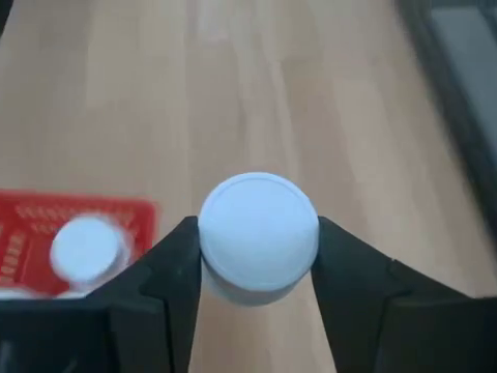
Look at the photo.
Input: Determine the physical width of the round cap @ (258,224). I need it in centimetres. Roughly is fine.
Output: 3 centimetres.
